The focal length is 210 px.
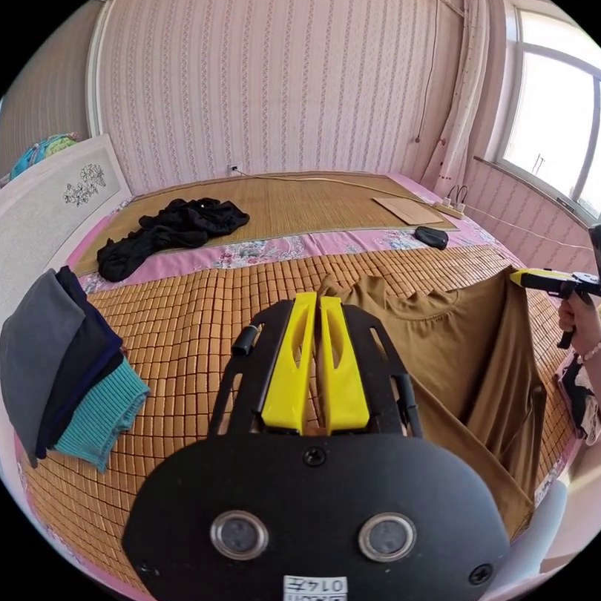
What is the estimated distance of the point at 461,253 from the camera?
2.266ft

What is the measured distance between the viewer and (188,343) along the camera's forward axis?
0.429 metres

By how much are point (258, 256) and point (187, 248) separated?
273 mm

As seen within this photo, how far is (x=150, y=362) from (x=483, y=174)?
248.4 centimetres

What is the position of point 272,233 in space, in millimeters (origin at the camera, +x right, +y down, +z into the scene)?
(-105, -244, 739)

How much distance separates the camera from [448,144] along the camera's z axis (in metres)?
1.245

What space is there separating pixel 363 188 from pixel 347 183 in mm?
107

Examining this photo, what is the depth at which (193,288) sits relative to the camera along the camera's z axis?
0.538m

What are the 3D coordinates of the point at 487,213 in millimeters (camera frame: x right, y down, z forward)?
(1667, -783, 1283)

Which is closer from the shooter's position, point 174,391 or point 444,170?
point 174,391

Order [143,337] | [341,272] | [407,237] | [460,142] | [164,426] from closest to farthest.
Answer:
[164,426], [143,337], [341,272], [407,237], [460,142]

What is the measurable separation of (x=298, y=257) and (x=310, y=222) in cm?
24.3

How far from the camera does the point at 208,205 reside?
0.757 meters

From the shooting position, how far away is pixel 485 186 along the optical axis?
4.002 feet

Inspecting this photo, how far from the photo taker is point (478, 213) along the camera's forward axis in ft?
4.504

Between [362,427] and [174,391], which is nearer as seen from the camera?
[362,427]

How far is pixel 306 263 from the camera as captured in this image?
0.617 m

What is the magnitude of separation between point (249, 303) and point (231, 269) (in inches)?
5.96

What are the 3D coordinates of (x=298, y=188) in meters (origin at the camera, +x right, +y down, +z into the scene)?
(-0.021, -0.638, 1.088)

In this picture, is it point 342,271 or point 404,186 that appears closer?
point 342,271

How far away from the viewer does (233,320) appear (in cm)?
47.3

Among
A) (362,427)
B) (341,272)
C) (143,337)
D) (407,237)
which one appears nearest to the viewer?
(362,427)

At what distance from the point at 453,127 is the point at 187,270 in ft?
7.392
